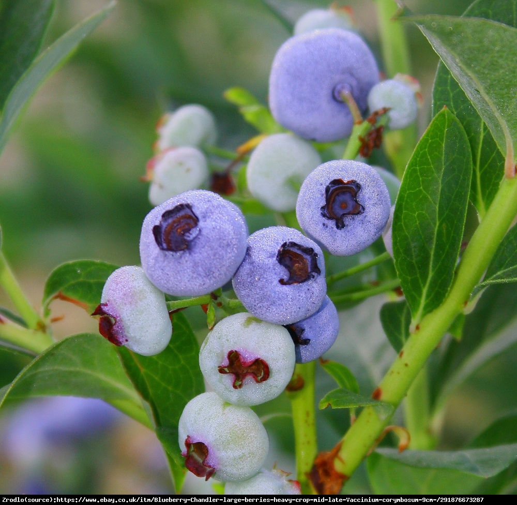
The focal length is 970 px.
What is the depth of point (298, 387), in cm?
16.9
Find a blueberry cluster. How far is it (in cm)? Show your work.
Pixel: (268, 254)
Endpoints: (188, 468), (344, 11)
Size in pixels = √((344 − 188)² + (468 − 11)²) = 483 px
True size ≈ 7.6 cm
Depth = focal length × true size / size in pixels = 970 × 7.6 / 483 = 15.3 cm
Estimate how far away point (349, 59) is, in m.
0.18
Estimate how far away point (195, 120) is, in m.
0.21
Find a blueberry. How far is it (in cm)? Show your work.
Pixel: (321, 83)
Endpoints: (291, 130), (353, 32)
Size in pixels = √((353 − 291)² + (130 − 32)²) = 116 px
True size ≈ 2.1 cm
Depth = focal length × true size / size in pixels = 970 × 2.1 / 116 = 17.6 cm
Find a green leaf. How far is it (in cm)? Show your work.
Pixel: (432, 214)
Endpoints: (415, 323), (447, 110)
Size in pixels = √((447 − 415)² + (323 − 110)²) = 215 px
True size ≈ 3.6 cm
Depth = focal length × true size / size in pixels = 970 × 3.6 / 215 = 16.2 cm
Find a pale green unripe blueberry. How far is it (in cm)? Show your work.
Pixel: (247, 359)
Endpoints: (199, 353), (293, 366)
Size in pixels = √((293 − 199)² + (366 − 353)²) = 95 px
True size ≈ 1.4 cm
Depth = focal length × true size / size in pixels = 970 × 1.4 / 95 = 14.3 cm
